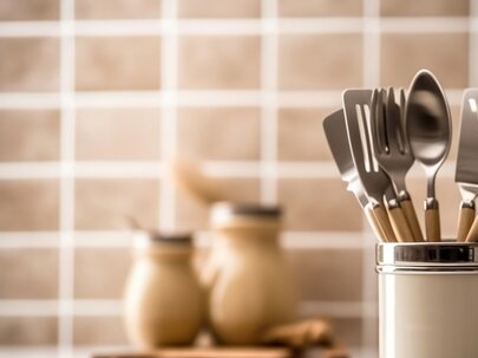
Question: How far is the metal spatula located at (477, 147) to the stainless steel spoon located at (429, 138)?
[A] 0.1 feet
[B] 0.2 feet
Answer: [B] 0.2 feet

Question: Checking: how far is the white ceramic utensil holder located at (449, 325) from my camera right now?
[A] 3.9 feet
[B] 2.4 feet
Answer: [A] 3.9 feet

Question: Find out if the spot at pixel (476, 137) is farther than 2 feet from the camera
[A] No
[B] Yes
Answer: [B] Yes

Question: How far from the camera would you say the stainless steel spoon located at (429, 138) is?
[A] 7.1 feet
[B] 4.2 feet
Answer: [B] 4.2 feet

